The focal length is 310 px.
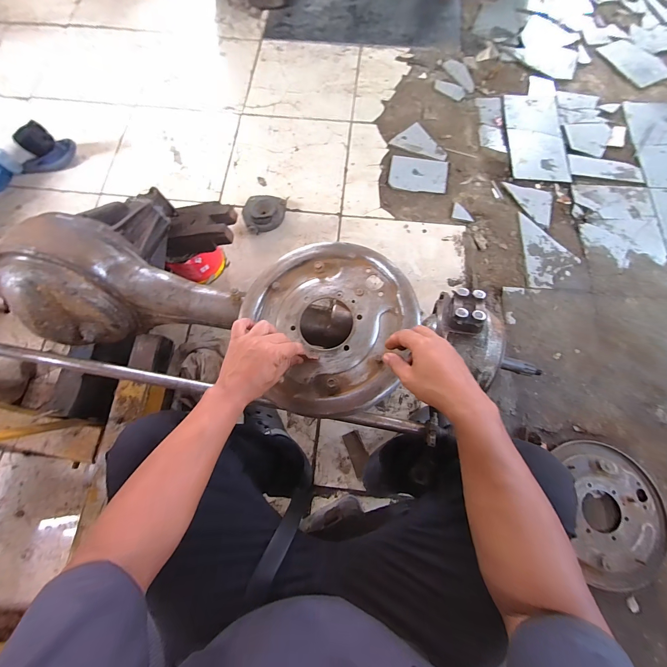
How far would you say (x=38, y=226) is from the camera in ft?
1.677

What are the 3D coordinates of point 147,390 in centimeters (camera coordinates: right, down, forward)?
(-40.7, 12.6, 68.6)

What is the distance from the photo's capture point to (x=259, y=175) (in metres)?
1.055

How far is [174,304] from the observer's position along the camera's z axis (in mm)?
567

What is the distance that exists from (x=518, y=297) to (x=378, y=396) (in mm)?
664

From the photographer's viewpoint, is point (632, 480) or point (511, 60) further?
point (511, 60)

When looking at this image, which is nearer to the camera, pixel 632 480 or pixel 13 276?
pixel 13 276

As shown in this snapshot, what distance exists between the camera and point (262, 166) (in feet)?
3.489

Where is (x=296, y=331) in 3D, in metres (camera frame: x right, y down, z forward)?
(-0.062, -0.004, 0.530)

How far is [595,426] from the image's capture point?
80.5 centimetres

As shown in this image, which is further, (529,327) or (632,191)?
(632,191)

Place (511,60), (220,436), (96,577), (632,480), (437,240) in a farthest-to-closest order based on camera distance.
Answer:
(511,60) > (437,240) > (632,480) > (220,436) > (96,577)

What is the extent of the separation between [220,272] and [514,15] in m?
1.567

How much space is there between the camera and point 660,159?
1.078 meters

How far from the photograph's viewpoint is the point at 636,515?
71.3 cm

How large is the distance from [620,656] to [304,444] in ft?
2.063

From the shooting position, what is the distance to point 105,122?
109.7 cm

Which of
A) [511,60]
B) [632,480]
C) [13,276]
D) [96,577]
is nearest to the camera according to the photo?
[96,577]

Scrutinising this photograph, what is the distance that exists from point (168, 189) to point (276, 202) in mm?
354

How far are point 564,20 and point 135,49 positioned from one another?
169.3 cm

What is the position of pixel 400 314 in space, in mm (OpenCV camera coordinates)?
(111, -31, 515)

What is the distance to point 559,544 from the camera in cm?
30.1

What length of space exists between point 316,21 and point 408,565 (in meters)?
1.782
